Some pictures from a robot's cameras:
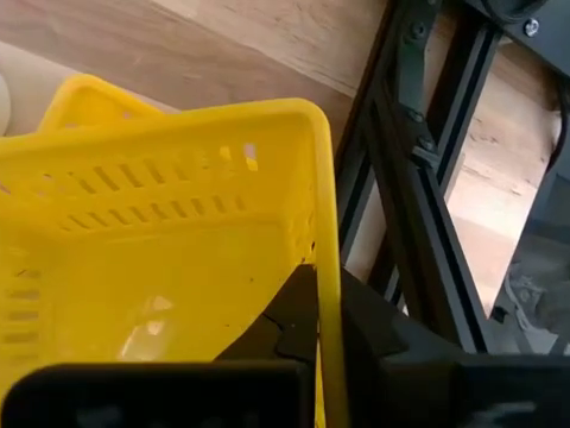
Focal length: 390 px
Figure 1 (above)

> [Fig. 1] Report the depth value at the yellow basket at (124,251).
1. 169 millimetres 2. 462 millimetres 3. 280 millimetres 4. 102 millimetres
1.
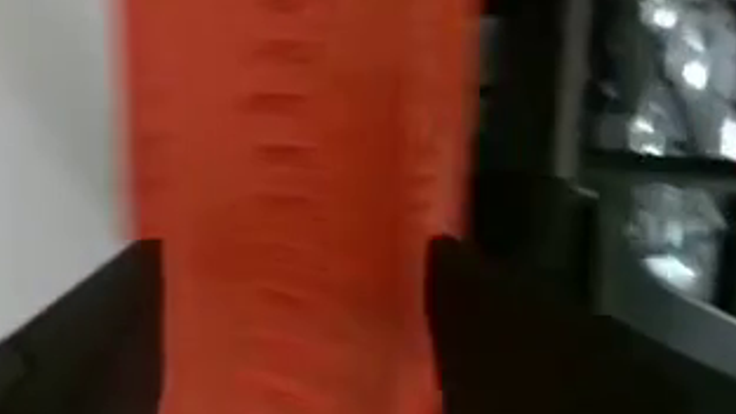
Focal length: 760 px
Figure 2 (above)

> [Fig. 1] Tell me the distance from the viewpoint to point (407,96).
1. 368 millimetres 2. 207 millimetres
2.
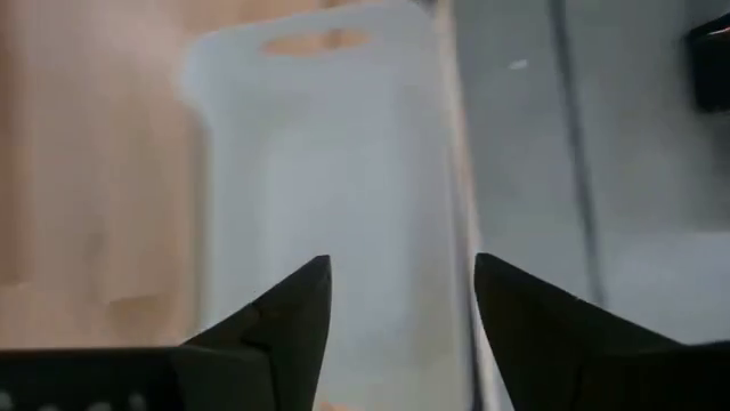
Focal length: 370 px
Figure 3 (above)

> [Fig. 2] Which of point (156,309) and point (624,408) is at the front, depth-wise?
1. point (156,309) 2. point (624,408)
2.
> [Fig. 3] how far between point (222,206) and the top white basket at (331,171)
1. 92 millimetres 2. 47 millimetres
1.
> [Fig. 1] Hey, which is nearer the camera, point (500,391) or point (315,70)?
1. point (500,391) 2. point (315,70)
1.
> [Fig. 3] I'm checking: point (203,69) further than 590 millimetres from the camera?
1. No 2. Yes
1.
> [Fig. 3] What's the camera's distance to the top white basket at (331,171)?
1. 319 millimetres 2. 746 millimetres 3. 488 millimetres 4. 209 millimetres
1.
